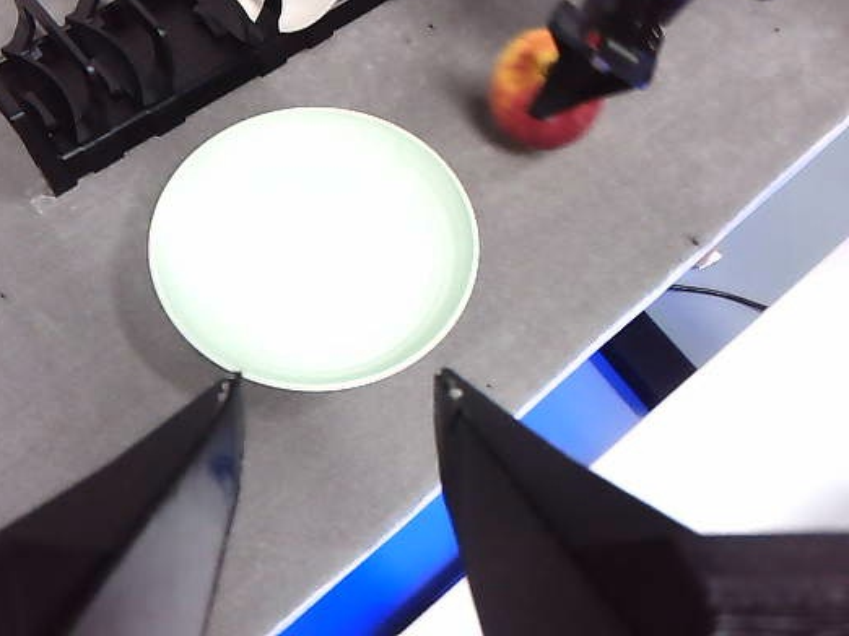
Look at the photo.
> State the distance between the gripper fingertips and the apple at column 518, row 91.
Approximately 40.2 centimeters.
